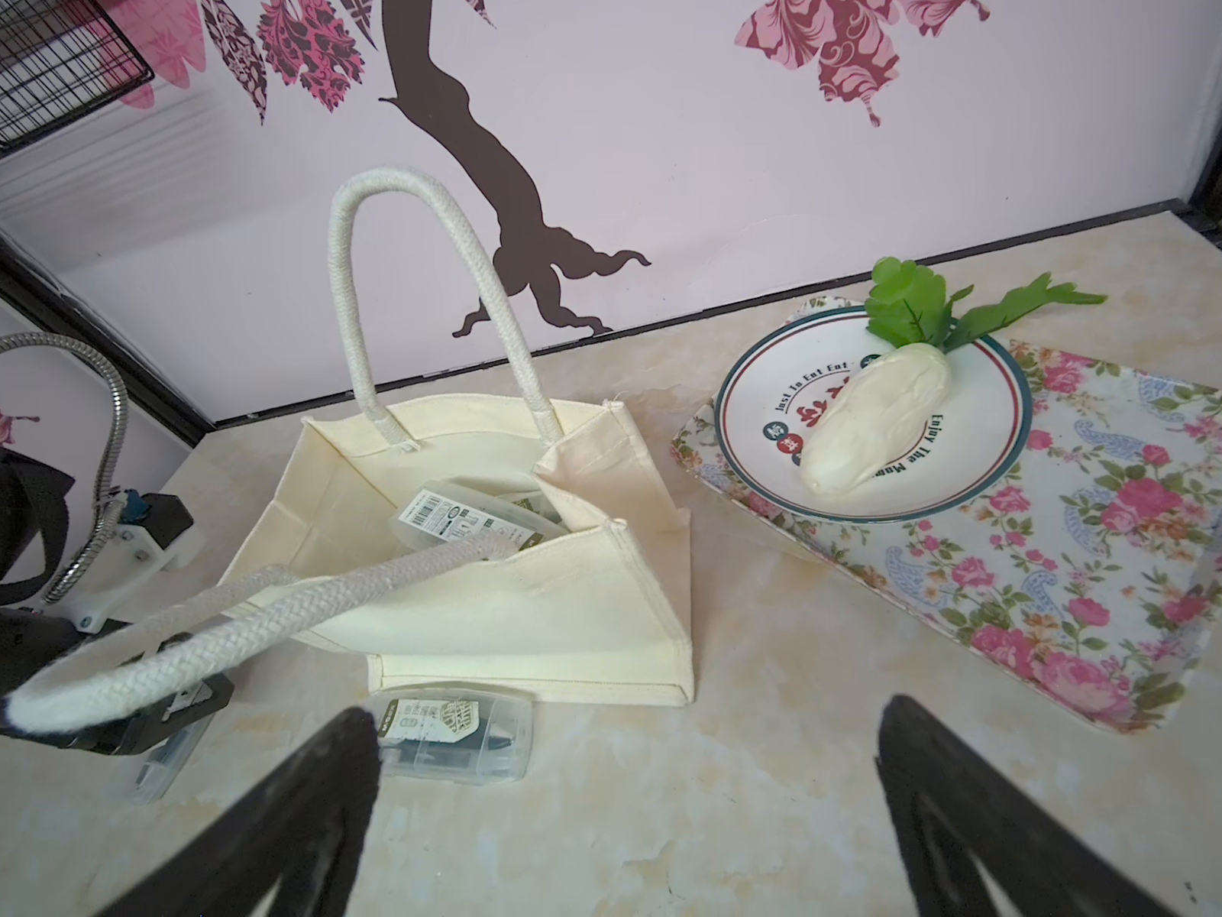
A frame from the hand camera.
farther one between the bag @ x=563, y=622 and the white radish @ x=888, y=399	white radish
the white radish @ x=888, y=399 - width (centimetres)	5.6
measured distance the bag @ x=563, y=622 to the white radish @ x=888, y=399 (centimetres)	23.5
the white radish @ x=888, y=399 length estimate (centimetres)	12.3
